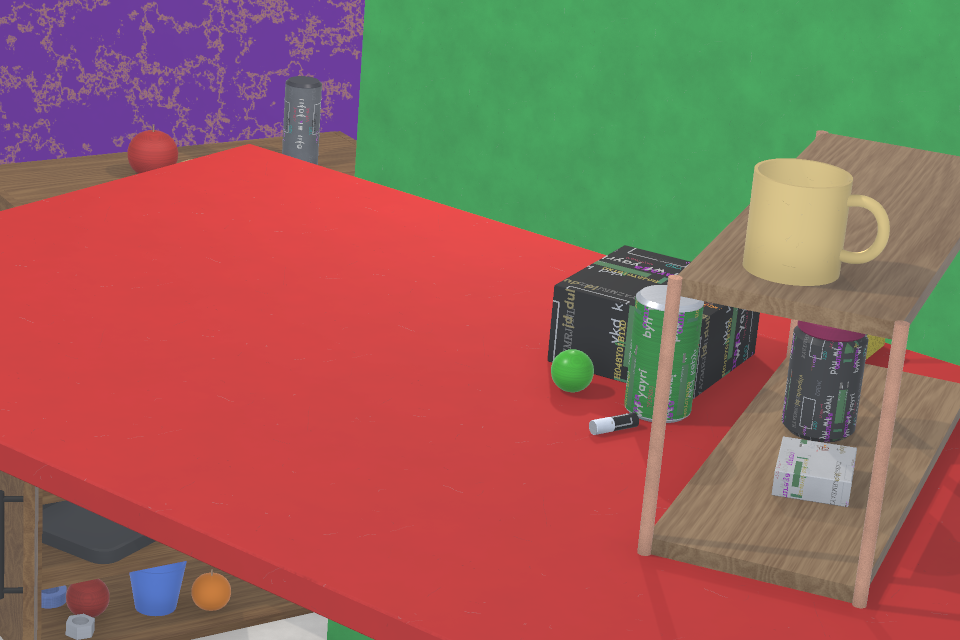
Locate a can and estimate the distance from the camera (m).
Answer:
(649, 353), 2.216 m

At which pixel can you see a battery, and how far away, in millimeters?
(613,423), 2204 millimeters

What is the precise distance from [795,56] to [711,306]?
0.547 m

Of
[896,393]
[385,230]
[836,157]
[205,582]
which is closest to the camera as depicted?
[896,393]

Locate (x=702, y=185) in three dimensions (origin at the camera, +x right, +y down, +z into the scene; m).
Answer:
(0.277, -0.168, 2.872)

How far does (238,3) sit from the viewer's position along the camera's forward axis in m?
5.066

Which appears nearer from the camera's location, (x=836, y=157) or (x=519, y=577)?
(x=519, y=577)

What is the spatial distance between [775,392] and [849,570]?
38.4 centimetres

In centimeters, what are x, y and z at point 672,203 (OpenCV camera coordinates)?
(24.3, -14.7, 290.6)

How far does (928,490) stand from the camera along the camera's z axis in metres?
2.141

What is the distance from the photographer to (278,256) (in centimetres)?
260.4

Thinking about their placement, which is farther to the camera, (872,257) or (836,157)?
(836,157)

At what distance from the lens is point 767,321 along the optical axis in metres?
2.529

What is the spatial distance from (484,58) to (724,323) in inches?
32.28

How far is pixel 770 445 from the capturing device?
2.172 meters

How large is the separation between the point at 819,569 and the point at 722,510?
0.411 feet

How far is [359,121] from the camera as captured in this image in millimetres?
3190

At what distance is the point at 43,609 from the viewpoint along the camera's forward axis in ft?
11.408

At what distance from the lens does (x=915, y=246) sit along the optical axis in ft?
6.590
